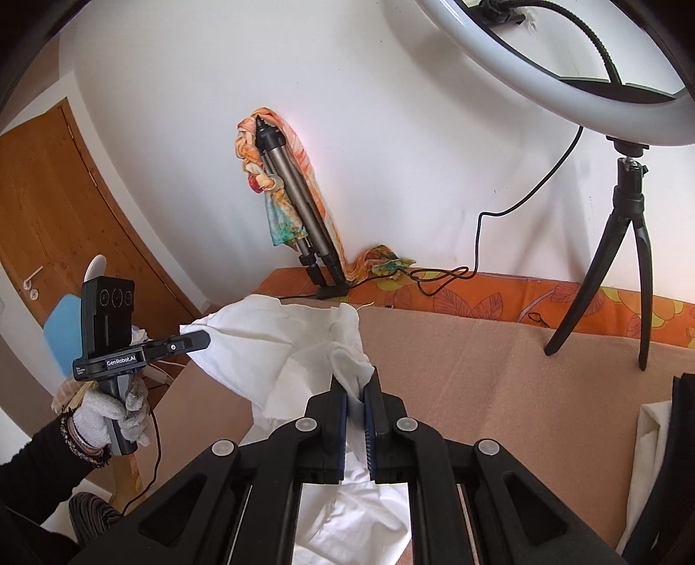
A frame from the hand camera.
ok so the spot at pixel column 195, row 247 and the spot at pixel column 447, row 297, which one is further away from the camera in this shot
the spot at pixel column 195, row 247

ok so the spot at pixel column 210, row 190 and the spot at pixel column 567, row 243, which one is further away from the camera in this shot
the spot at pixel column 210, row 190

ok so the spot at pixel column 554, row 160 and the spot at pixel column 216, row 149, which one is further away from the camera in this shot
the spot at pixel column 216, row 149

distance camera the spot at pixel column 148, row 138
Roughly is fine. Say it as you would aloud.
twenty-two inches

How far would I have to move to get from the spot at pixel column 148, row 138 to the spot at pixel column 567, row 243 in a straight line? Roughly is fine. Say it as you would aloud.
forty-two inches

